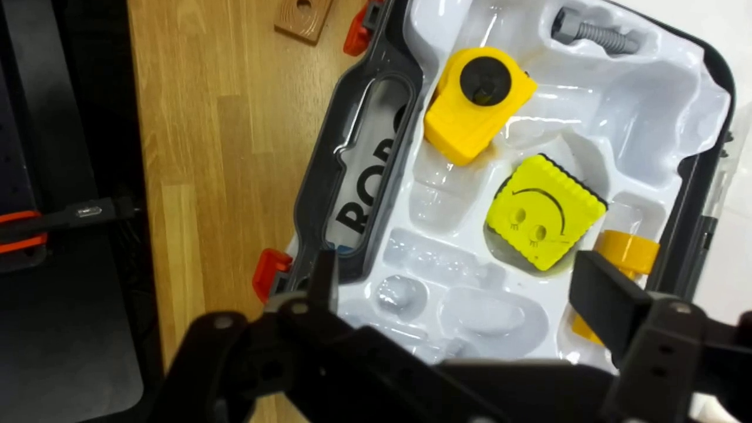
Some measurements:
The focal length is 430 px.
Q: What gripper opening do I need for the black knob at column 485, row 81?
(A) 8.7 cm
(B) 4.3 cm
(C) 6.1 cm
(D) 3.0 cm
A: (D) 3.0 cm
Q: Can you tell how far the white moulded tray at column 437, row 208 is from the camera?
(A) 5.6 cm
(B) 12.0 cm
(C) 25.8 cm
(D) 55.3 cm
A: (C) 25.8 cm
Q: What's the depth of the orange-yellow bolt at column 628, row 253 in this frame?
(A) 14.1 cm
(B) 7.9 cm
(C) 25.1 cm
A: (C) 25.1 cm
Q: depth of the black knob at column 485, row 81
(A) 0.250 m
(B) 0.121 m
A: (A) 0.250 m
